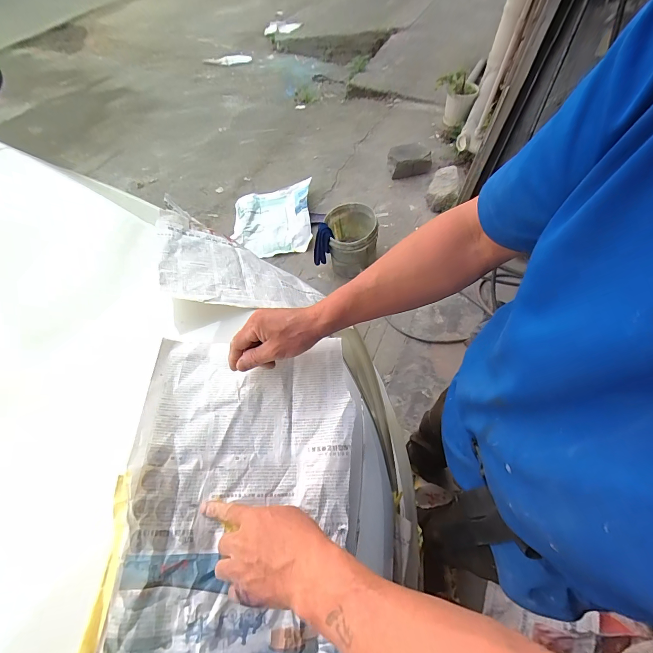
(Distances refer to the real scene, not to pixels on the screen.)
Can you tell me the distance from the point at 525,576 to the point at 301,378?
359mm

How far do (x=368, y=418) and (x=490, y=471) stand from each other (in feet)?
0.683

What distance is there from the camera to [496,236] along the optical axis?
0.351 metres

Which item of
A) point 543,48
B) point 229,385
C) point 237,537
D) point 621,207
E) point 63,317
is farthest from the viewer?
point 543,48

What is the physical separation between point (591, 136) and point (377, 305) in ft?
0.797

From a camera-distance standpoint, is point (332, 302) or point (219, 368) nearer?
point (332, 302)

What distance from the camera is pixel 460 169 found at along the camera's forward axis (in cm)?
224.3

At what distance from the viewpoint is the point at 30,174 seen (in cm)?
67.5

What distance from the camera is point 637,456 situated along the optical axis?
197 mm

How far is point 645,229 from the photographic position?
0.194 meters

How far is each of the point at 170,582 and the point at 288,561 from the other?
0.144 m

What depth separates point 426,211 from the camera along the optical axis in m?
1.940

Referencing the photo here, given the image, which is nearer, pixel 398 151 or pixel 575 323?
pixel 575 323

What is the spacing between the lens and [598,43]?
44.47 inches

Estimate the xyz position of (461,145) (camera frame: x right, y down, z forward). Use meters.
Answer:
(0.854, -1.144, 2.116)

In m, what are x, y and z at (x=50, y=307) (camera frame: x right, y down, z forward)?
(-0.764, -0.052, 0.927)

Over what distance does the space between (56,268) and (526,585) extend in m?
1.159

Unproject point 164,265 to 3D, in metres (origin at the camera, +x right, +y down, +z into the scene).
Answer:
(-0.264, -0.099, 0.545)

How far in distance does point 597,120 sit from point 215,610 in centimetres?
54.2

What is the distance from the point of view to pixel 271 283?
630mm

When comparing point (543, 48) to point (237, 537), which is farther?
point (543, 48)

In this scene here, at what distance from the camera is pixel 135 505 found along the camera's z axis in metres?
0.373

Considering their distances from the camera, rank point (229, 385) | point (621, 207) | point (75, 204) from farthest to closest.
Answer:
point (75, 204)
point (229, 385)
point (621, 207)
